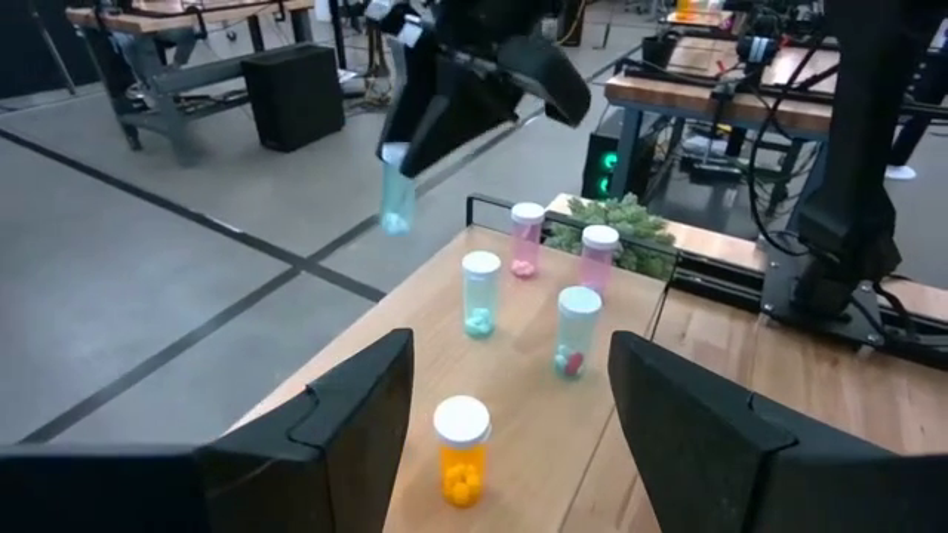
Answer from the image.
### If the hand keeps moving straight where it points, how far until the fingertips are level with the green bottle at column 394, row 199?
0.234 meters

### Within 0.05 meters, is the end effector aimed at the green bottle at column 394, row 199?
No

